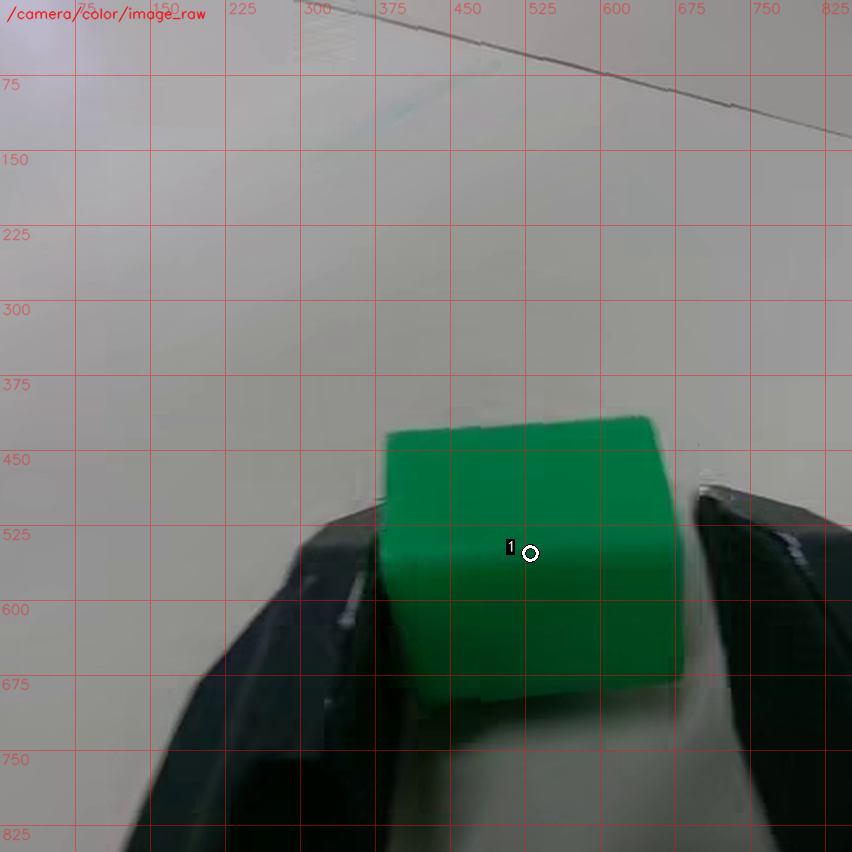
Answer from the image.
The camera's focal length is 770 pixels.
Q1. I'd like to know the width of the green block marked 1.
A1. The real-world width of the green block marked 1 is close to 30 mm.

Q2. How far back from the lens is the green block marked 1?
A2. The depth of the green block marked 1 is 74 mm.

